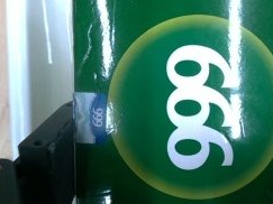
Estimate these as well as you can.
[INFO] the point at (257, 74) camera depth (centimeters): 7.3
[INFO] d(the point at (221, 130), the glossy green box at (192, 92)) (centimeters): 1.5
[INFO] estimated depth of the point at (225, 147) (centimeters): 7.5
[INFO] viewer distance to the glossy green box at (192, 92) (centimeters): 7.5
